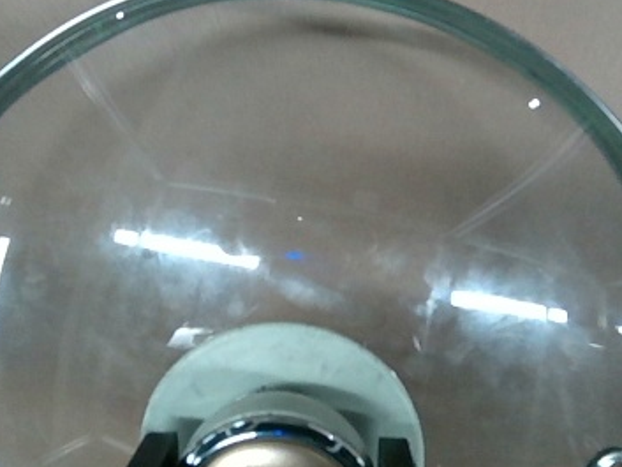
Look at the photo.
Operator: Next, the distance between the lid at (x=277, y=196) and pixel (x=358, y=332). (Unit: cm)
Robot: 5.7 cm
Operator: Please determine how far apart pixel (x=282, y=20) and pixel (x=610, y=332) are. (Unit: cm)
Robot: 15.9 cm
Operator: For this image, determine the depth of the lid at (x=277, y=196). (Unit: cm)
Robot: 23.9 cm
